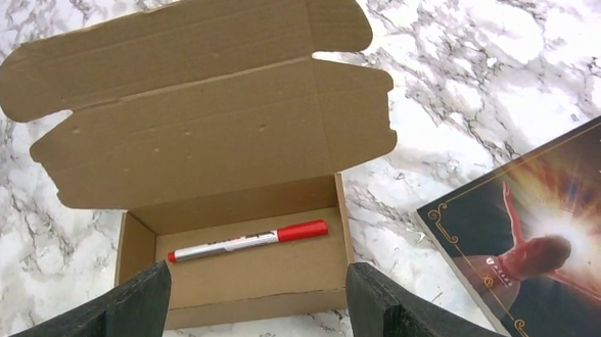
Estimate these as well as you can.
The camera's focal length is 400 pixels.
Which side edge of the image is the dark book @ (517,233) not close to, left or right? -> Left
Which side, right or left, should the arm veer to avoid clipping the dark book? -> Left
